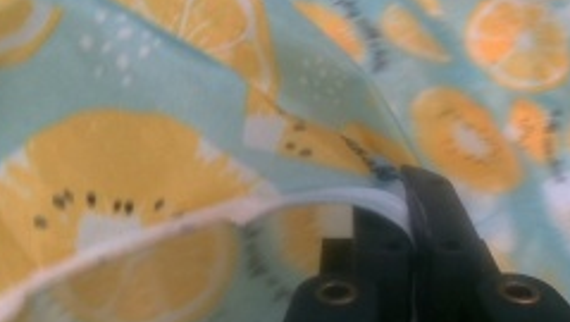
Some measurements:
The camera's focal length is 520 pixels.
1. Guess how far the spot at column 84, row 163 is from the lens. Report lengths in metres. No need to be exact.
0.15
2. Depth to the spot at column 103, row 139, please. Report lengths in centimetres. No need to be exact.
16
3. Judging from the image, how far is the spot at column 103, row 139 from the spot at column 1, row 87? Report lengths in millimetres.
33
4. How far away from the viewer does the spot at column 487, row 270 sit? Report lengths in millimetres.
75
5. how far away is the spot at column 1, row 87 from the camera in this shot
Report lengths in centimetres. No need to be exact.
16
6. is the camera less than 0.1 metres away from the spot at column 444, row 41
No.
